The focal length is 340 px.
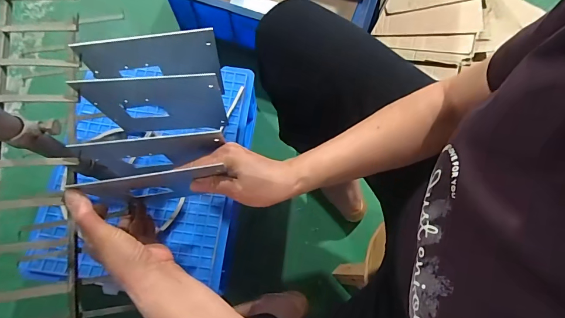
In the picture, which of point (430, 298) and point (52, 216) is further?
point (52, 216)

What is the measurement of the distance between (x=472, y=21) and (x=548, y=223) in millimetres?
818

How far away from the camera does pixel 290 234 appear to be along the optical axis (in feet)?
2.660

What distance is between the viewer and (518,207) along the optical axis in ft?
0.649

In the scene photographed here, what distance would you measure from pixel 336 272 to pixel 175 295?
494mm

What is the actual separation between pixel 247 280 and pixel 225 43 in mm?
607

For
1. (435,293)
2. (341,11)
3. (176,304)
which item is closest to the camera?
(435,293)

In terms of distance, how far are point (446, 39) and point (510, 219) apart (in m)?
0.767

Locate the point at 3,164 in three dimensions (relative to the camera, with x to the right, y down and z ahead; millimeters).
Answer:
(-272, 5, 331)

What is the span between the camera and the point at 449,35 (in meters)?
0.836

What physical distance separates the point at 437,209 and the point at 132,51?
364 millimetres

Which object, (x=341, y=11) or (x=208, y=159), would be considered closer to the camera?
(x=208, y=159)

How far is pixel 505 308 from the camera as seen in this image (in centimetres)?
18.2

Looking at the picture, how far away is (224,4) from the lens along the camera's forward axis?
2.529 ft

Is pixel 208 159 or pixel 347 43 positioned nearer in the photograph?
pixel 208 159

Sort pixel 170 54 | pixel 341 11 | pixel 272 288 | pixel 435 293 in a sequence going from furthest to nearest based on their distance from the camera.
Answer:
1. pixel 341 11
2. pixel 272 288
3. pixel 170 54
4. pixel 435 293

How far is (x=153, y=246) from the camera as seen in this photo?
373mm

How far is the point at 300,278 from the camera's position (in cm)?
78.5

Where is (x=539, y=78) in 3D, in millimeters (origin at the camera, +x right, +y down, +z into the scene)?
(167, -52, 221)

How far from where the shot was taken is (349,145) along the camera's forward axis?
1.268 feet

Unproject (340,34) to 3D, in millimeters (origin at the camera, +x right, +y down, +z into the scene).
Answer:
(87, -185, 504)

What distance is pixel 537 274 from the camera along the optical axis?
0.584 feet

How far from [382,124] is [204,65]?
235 mm
